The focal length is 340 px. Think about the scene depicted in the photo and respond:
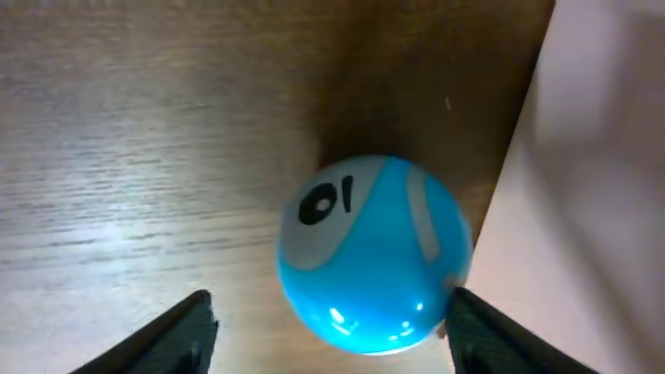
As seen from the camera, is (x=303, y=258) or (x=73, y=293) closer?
(x=303, y=258)

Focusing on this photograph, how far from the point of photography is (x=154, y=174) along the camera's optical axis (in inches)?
4.72

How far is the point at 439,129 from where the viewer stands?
0.380 ft

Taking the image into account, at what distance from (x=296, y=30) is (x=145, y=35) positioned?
4.2 centimetres

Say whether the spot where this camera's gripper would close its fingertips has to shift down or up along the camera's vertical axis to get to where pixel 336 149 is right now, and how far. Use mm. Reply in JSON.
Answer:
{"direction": "up", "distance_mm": 47}

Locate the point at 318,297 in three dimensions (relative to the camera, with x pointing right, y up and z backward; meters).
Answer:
(-0.004, -0.028, -0.085)

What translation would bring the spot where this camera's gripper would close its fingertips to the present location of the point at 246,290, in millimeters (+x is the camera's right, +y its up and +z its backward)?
(-41, -16, -67)

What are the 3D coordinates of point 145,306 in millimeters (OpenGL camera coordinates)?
(-93, -59, -165)

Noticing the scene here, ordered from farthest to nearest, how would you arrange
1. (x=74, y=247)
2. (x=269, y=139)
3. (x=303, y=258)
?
(x=74, y=247)
(x=269, y=139)
(x=303, y=258)

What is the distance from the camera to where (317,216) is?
3.53 inches

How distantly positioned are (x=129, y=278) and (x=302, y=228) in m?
0.109

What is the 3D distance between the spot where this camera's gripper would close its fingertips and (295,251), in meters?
0.020

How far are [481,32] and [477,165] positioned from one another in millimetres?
48

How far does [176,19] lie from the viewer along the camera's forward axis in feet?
0.299

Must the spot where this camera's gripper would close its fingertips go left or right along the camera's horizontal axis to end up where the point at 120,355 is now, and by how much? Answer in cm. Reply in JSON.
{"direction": "left", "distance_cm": 3.7}

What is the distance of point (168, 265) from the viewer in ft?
0.486

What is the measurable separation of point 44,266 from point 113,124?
3.37 inches

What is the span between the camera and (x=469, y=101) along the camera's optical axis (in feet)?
0.361

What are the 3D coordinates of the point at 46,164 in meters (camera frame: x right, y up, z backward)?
(-0.099, 0.008, -0.115)

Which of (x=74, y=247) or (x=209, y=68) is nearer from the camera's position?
(x=209, y=68)

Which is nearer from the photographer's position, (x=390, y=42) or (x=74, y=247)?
(x=390, y=42)

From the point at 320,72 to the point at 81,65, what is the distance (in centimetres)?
6.9

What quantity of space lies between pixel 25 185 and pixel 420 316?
0.462 ft

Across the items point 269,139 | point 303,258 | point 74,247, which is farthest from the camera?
point 74,247

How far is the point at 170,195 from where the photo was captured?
4.95 inches

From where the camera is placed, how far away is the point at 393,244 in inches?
3.20

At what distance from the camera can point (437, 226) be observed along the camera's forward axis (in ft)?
0.282
